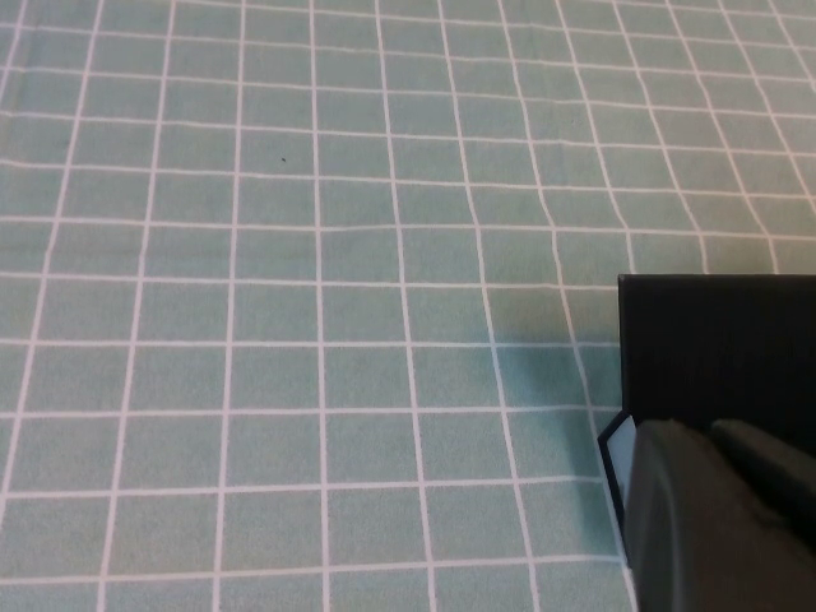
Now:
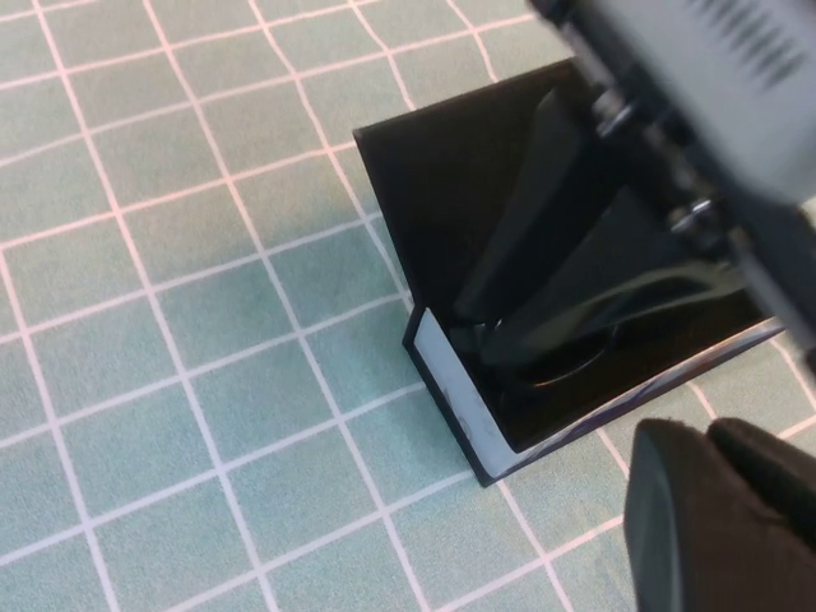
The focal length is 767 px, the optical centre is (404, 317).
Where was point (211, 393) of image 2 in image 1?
[429, 429]
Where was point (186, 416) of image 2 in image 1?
[409, 438]
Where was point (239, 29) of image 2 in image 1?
[520, 185]
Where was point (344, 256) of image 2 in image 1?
[552, 366]
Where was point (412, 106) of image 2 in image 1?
[634, 273]
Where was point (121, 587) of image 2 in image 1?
[334, 537]
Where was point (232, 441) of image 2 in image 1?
[435, 468]
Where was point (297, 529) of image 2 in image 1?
[464, 547]
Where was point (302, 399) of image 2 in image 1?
[493, 457]
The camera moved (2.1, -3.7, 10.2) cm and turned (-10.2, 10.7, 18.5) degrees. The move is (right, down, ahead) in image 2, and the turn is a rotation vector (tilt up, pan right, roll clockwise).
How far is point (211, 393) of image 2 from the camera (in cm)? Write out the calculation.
Same point in image 1: (429, 429)
Lens distortion: small
With the camera's turn undone = (429, 429) rotated by (10.2, -10.7, -18.5) degrees = (300, 303)
Shift in y = 303 - 393 = -90 px
Pixels from centre = 303 - 317 = -14 px
Depth = (focal length * move down - pixels from centre * move ahead) / shift = (767 * (-3.7) - (-14) * 10.2) / (-90) = (-2837.9 - (-142.8)) / (-90) = -2695.1 / (-90) = 29.9 cm
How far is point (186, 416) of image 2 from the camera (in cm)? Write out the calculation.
Same point in image 1: (409, 438)
Lens distortion: small
With the camera's turn undone = (409, 438) rotated by (10.2, -10.7, -18.5) degrees = (284, 318)
Shift in x = 284 - 186 = 98 px
Pixels from centre = 284 - 404 = -120 px
Depth = (focal length * move right - pixels from centre * move ahead) / shift = (767 * 2.1 - (-120) * 10.2) / 98 = (1610.7 - (-1224)) / 98 = 2834.7 / 98 = 28.9 cm
